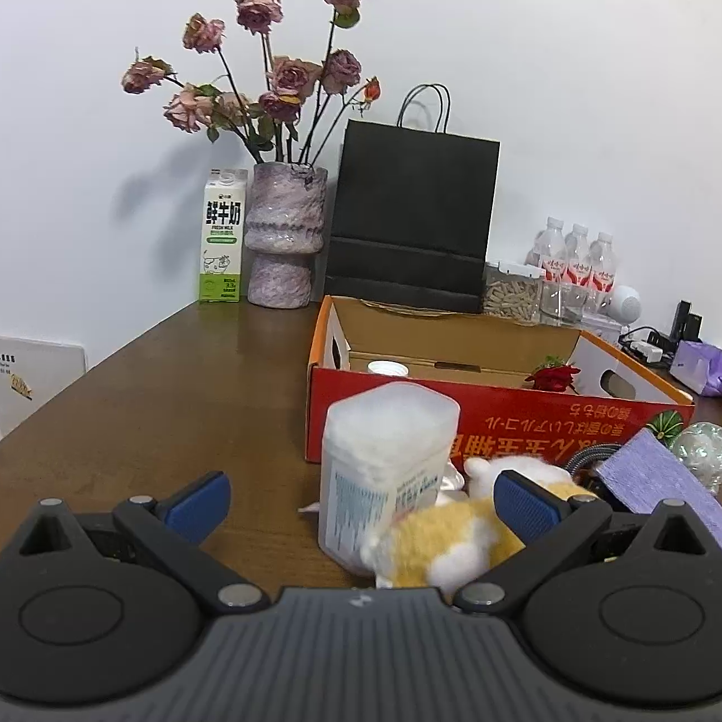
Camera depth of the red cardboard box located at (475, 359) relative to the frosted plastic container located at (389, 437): farther.
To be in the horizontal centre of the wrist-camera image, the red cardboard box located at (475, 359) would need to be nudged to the left.
